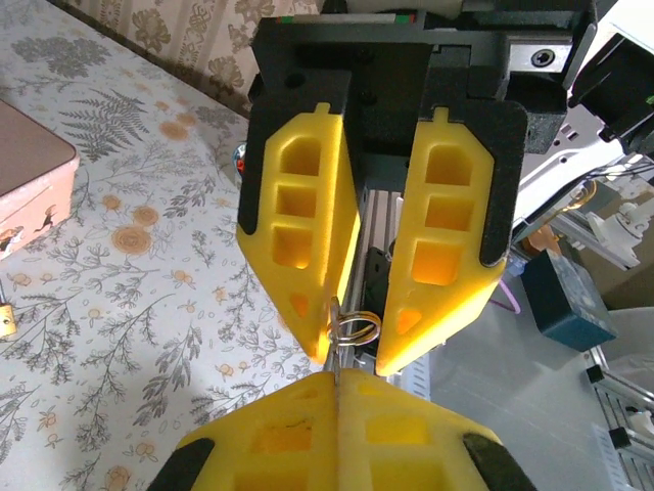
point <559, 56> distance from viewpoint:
11.1 centimeters.
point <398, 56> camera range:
10.9 centimeters.
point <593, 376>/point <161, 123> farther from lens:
Point <593, 376>.
